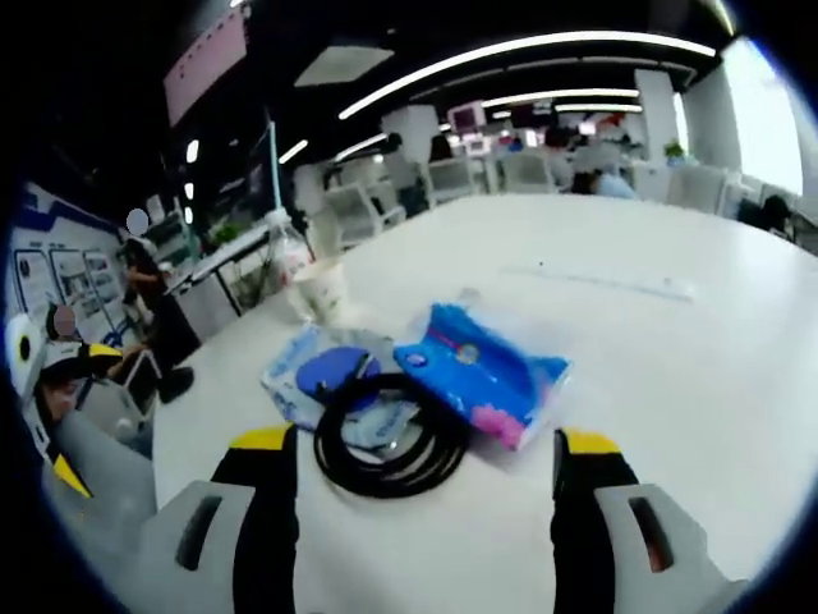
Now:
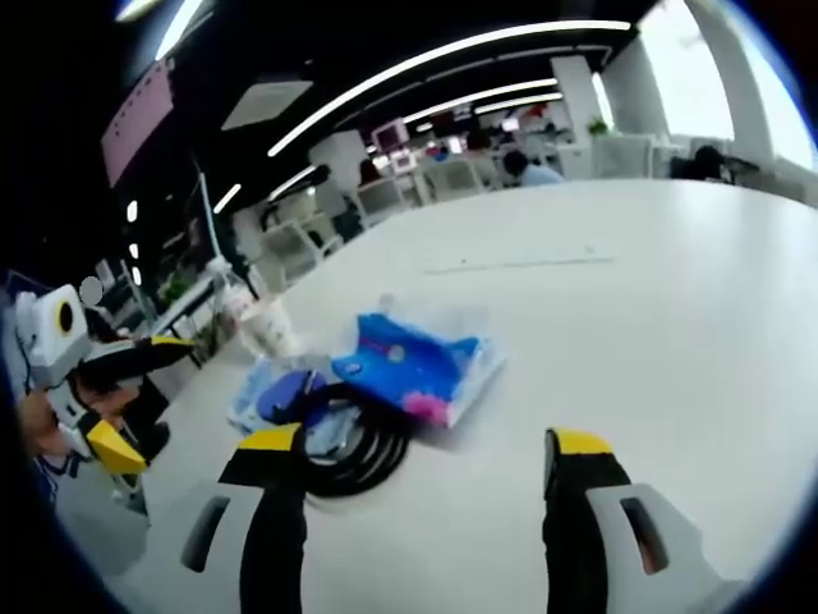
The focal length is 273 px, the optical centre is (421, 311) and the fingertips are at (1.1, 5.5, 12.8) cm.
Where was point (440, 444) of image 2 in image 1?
[497, 462]
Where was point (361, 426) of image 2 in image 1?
[417, 426]
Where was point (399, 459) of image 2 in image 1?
[451, 470]
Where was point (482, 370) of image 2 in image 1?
[560, 395]
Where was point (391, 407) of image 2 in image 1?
[455, 413]
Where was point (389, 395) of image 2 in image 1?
[454, 400]
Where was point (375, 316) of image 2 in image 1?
[452, 309]
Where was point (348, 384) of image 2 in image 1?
[408, 376]
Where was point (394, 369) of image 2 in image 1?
[464, 371]
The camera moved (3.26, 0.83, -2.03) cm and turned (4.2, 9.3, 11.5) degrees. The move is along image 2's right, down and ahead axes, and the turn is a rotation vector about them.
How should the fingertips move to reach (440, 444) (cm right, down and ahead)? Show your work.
Same point in image 1: (497, 462)
Lens distortion: too large to triangulate
Estimated depth ≈ 17.9 cm
Right of the camera ≈ 1.4 cm
Down from the camera ≈ 9.5 cm
Offset = (right, down, depth) − fingertips = (1.4, 9.5, 17.9) − (1.1, 5.5, 12.8) = (0.3, 4.0, 5.1) cm
Between the fingers? no
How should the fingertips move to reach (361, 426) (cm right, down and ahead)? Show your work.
Same point in image 1: (417, 426)
Lens distortion: too large to triangulate
Estimated depth ≈ 19.1 cm
Right of the camera ≈ -4.6 cm
Down from the camera ≈ 8.8 cm
Offset = (right, down, depth) − fingertips = (-4.6, 8.8, 19.1) − (1.1, 5.5, 12.8) = (-5.7, 3.3, 6.3) cm
Between the fingers? no
